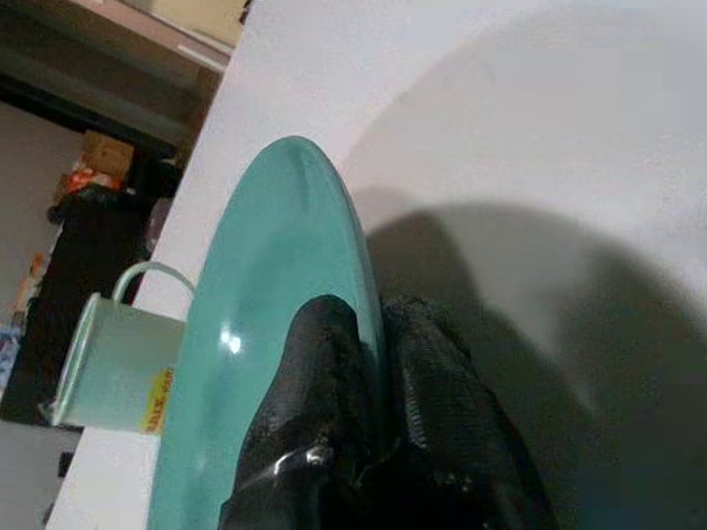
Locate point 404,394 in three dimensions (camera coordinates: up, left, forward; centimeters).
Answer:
(-1.7, -0.6, 6.8)

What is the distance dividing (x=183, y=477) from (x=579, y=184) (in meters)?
0.195

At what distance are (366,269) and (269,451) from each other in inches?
1.31

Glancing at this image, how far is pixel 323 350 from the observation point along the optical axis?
7.1 cm

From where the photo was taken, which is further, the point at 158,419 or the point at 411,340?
the point at 158,419

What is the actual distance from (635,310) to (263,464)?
67 mm

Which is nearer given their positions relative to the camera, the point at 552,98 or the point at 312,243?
the point at 552,98

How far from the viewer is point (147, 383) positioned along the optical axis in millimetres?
317

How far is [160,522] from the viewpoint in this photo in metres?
0.219

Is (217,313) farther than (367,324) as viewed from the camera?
Yes

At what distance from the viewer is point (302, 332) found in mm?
76

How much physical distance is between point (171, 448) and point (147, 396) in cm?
9.8

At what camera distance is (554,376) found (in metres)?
0.100

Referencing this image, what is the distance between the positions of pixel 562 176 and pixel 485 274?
0.028 meters

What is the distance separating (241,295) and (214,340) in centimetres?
2.8

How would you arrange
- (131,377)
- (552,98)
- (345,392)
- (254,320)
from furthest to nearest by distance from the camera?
(131,377) → (254,320) → (552,98) → (345,392)

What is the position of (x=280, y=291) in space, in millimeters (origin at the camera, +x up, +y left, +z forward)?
(-10, 27, 193)

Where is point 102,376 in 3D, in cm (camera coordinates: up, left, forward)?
(-6.5, 14.6, 30.1)

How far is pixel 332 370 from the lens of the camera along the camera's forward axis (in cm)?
6.9

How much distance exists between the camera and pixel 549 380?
101 mm

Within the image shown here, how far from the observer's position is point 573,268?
0.104 m

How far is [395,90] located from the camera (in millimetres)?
208

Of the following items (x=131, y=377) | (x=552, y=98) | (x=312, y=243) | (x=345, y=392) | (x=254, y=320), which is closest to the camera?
(x=345, y=392)
